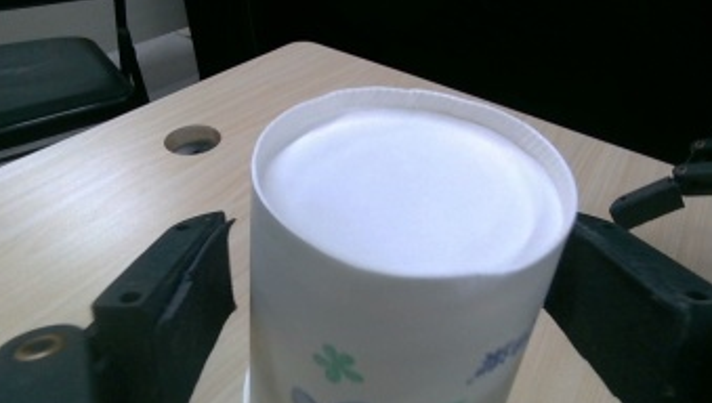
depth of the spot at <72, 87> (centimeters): 94
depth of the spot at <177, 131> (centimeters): 42
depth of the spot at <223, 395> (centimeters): 23
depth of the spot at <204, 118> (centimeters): 44
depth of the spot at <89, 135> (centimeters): 40
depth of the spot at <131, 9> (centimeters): 159
